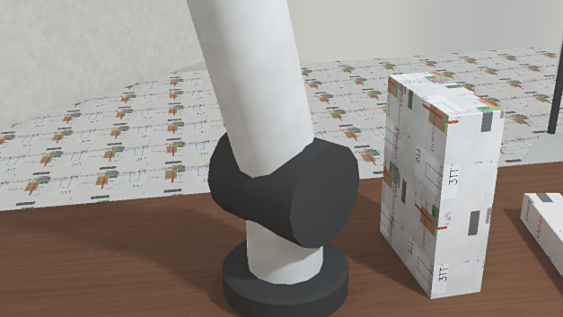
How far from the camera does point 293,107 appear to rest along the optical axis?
527mm

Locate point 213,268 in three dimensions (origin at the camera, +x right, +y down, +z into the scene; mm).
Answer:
(-83, 133, 704)

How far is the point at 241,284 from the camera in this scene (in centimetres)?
61.4

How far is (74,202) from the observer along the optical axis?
2786mm

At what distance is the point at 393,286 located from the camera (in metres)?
0.666

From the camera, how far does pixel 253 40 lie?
479mm

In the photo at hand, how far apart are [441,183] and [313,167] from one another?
0.137 metres

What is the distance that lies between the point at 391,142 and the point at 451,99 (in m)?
0.117

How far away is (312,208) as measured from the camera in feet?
1.842

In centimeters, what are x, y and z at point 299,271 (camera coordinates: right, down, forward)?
(1.9, 11.8, 61.1)

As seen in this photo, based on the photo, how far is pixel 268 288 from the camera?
606 mm

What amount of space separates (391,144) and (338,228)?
0.154m

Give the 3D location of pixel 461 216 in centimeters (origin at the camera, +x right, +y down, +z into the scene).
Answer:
(18.5, 6.0, 60.8)

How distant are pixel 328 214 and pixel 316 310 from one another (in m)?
0.102

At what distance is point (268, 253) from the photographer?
23.74 inches

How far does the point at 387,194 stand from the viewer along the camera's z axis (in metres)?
0.736
